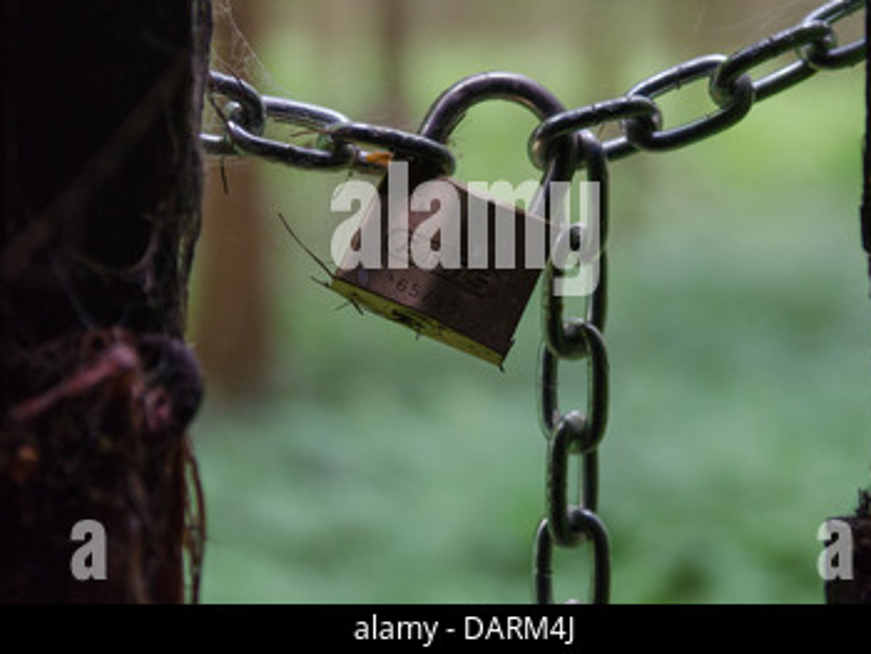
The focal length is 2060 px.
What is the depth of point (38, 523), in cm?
43.1
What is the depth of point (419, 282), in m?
0.532
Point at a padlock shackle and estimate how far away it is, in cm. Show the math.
Position in the image: (508, 93)
Edge pixels: (446, 90), (576, 157)
Apparent size = √((576 - 446)² + (157 - 90)²) = 146 px
Real size ≈ 3.9 cm
Distance = focal length × real size / apparent size = 2060 × 3.9 / 146 = 55.0 cm
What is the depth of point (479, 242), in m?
0.535
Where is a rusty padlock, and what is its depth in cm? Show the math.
Position in the image: (456, 249)
Edge pixels: (429, 336), (493, 75)
Apparent size = √((493 - 429)² + (336 - 75)²) = 269 px
Real size ≈ 7.0 cm
Distance = focal length × real size / apparent size = 2060 × 7.0 / 269 = 53.6 cm
